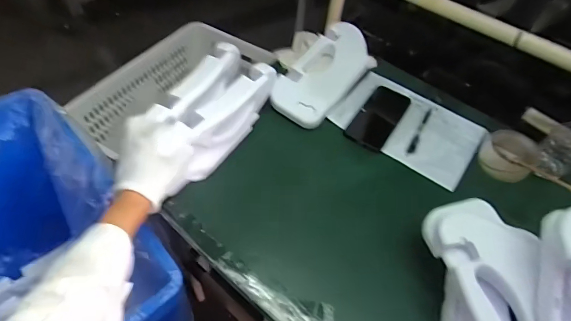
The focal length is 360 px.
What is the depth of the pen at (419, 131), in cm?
72.6
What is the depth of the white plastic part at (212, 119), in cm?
59.3
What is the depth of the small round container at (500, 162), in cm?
71.6
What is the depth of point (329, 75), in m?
0.717
